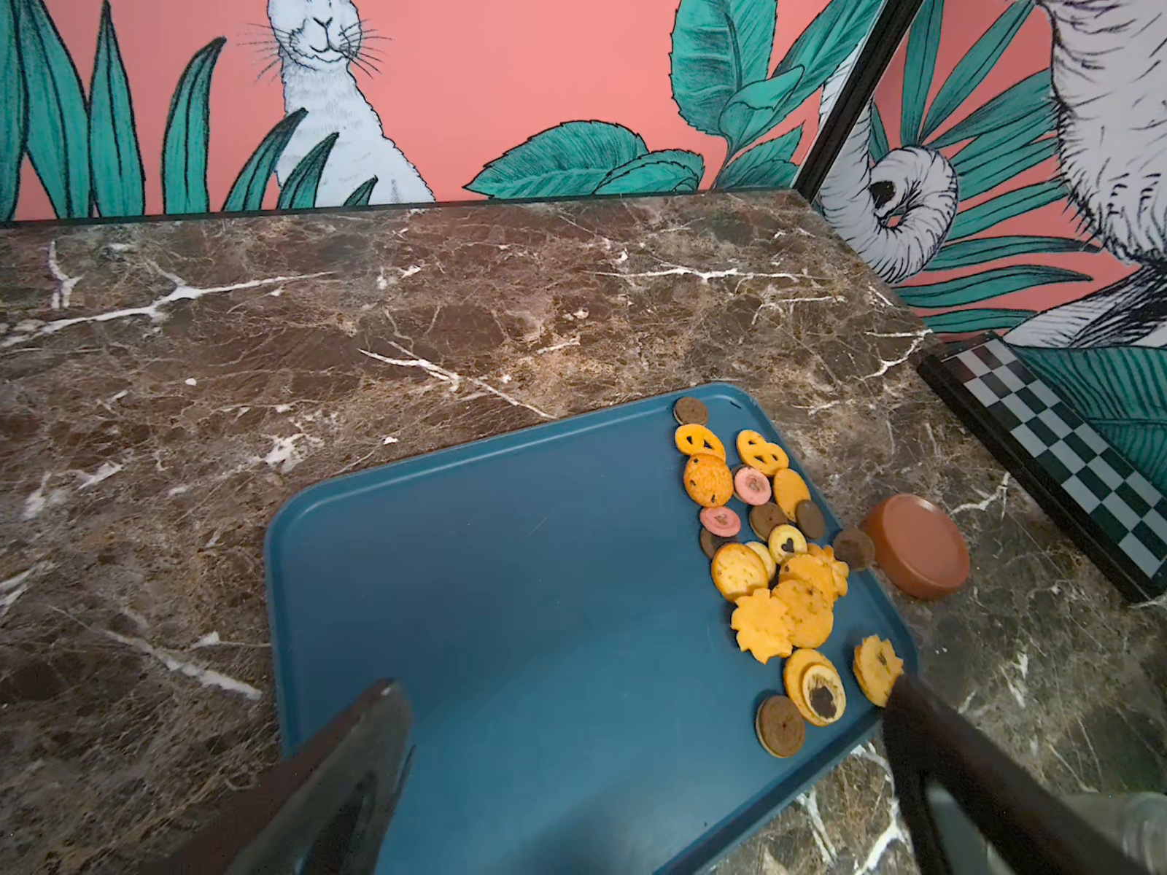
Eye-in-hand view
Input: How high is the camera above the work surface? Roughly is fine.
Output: The camera is at 0.32 m.
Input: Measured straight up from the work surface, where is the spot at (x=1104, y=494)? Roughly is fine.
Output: Its height is 0.03 m.
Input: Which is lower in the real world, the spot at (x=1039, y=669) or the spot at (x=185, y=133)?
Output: The spot at (x=1039, y=669) is lower.
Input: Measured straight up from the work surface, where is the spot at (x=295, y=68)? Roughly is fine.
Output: It's 0.10 m up.
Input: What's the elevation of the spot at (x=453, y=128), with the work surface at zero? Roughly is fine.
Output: Its height is 0.05 m.
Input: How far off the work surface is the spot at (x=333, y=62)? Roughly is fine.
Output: Its height is 0.10 m.
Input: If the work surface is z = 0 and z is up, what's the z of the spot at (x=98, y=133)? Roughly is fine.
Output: It's 0.04 m up.
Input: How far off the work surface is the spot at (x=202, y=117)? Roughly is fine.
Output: Its height is 0.06 m.
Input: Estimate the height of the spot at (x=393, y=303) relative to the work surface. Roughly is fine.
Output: It's 0.00 m up.
